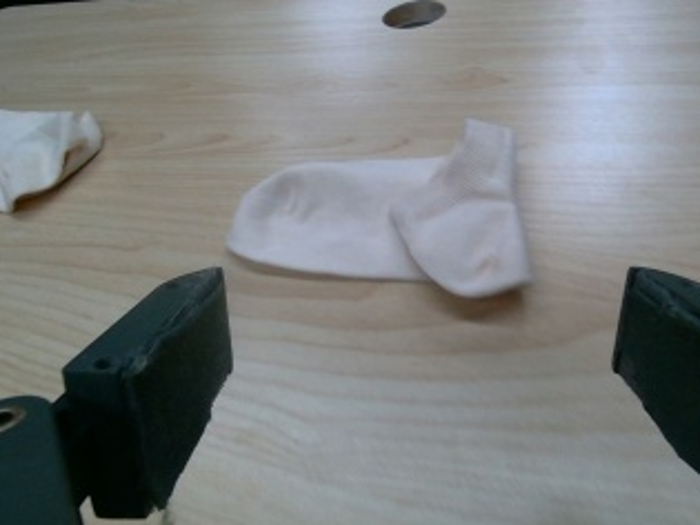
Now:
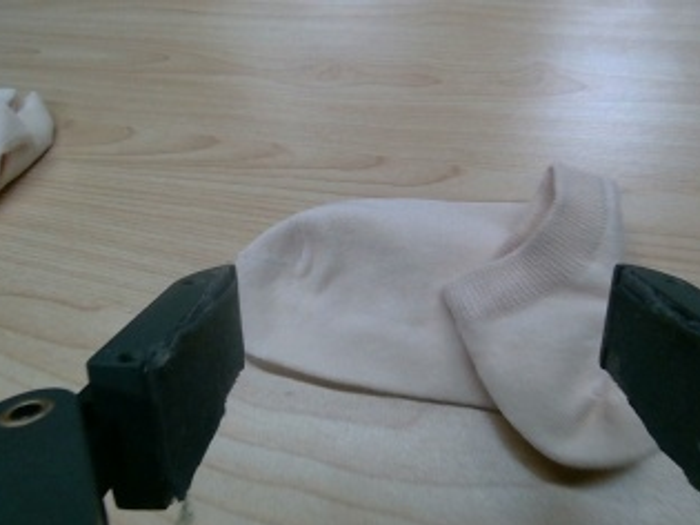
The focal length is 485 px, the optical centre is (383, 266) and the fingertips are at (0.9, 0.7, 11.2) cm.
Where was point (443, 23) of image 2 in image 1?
[403, 47]
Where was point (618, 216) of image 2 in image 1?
[512, 149]
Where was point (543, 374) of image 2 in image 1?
[455, 247]
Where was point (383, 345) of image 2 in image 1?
[348, 248]
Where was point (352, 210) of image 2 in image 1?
[325, 164]
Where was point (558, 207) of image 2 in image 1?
[467, 144]
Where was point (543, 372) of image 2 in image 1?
[455, 246]
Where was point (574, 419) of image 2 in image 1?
[474, 271]
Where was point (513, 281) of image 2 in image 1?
[437, 195]
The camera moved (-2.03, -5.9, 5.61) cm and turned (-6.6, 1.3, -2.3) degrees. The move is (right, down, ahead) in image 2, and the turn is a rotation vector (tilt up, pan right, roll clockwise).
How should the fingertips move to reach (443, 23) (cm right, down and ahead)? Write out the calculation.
In image 1: (403, 47)
Lens distortion: small
Without the rotation = (403, 47) rotated by (6.6, -1.3, 2.3) degrees = (403, -23)
Disparity in y = -23 − 23 = -46 px
Pixels from centre = -23 − 266 = -289 px
Depth = (focal length × move down − pixels from centre × move ahead) ÷ disparity = (485 × (-5.9) − (-289) × 5.61) ÷ (-46) = (-2861.5 − (-1621.29)) ÷ (-46) = -1240.21 ÷ (-46) = 27.0 cm
Right of the camera = (x − centre x) × depth ÷ focal length = (443 − 383) × 27.0 ÷ 485 = 3.3 cm
Down from the camera = (y − centre y) × depth ÷ focal length = (23 − 266) × 27.0 ÷ 485 = -13.5 cm
Offset = (right, down, depth) − fingertips = (3.3, -13.5, 27.0) − (0.9, 0.7, 11.2) = (2.4, -14.2, 15.8) cm
Would the fingertips close on that exact spot? no
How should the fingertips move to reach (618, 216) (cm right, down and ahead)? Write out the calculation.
In image 1: (512, 149)
Lens distortion: small
Without the rotation = (512, 149) rotated by (6.6, -1.3, 2.3) degrees = (510, 94)
Disparity in y = 94 − 216 = -122 px
Pixels from centre = 94 − 266 = -172 px
Depth = (focal length × move down − pixels from centre × move ahead) ÷ disparity = (485 × (-5.9) − (-172) × 5.61) ÷ (-122) = (-2861.5 − (-964.92)) ÷ (-122) = -1896.58 ÷ (-122) = 15.5 cm
Right of the camera = (x − centre x) × depth ÷ focal length = (618 − 383) × 15.5 ÷ 485 = 7.5 cm
Down from the camera = (y − centre y) × depth ÷ focal length = (216 − 266) × 15.5 ÷ 485 = -1.6 cm
Offset = (right, down, depth) − fingertips = (7.5, -1.6, 15.5) − (0.9, 0.7, 11.2) = (6.6, -2.3, 4.3) cm
Would the fingertips close on that exact spot? no
